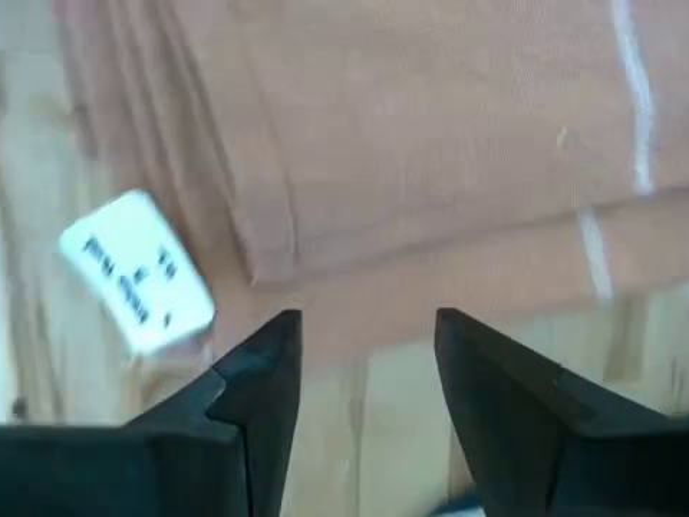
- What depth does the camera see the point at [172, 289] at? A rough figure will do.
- 6 inches
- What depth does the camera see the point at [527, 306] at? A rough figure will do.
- 7 inches
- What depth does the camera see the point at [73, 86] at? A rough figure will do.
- 6 inches
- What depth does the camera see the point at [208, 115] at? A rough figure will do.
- 6 inches
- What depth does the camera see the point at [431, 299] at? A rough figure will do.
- 7 inches
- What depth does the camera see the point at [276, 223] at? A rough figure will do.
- 7 inches
